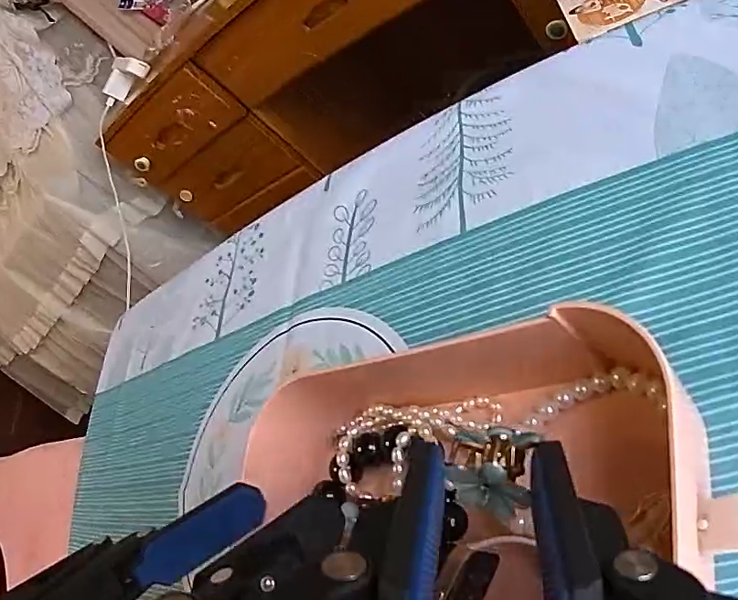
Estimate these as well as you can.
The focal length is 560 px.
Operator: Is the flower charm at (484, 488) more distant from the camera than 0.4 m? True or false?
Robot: false
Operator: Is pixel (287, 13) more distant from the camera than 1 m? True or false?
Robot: false
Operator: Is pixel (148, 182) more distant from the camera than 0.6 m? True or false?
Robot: true
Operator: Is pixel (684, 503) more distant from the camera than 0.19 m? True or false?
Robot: false
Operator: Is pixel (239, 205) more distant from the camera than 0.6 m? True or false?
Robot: true
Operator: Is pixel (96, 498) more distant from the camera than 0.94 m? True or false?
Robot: false
